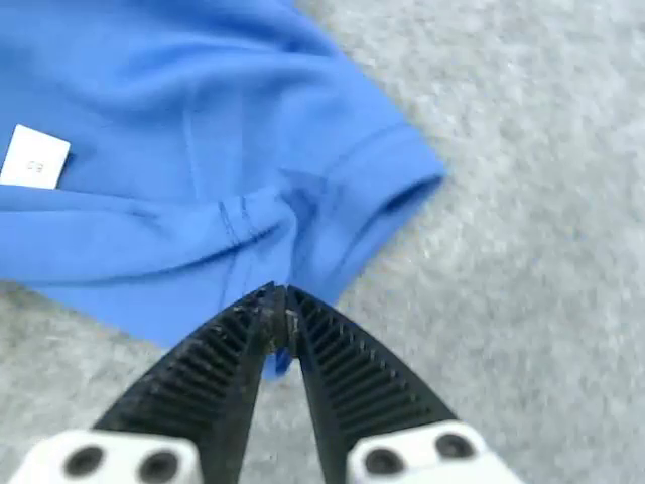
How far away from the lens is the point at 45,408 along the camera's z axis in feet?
0.575

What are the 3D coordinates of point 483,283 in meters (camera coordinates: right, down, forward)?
(0.067, 0.020, 0.186)

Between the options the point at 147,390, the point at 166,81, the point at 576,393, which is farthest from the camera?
the point at 576,393

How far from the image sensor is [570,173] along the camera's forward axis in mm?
182

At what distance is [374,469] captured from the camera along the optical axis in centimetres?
7.5

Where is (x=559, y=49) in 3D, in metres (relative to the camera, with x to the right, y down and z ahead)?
(0.091, -0.069, 0.171)

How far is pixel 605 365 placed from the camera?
0.203 metres

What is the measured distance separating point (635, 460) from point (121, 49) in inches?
11.04

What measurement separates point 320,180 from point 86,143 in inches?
3.07

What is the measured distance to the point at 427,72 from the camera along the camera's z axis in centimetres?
16.7

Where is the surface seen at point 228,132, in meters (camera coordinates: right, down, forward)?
(-0.030, -0.034, 0.154)

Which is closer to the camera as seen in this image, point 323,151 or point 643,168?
point 323,151

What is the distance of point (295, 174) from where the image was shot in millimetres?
156

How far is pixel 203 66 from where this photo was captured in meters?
0.146

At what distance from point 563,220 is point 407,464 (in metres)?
0.148

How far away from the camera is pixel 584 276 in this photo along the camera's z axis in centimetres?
19.2

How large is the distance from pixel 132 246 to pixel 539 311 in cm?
16.2

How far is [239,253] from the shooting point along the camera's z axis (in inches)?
6.30

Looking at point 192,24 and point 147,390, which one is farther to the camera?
point 192,24

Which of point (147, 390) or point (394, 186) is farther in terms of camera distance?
point (394, 186)

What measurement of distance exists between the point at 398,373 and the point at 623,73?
0.158 meters

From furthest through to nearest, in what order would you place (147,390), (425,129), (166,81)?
(425,129) > (166,81) > (147,390)

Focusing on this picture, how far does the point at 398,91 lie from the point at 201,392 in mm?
125
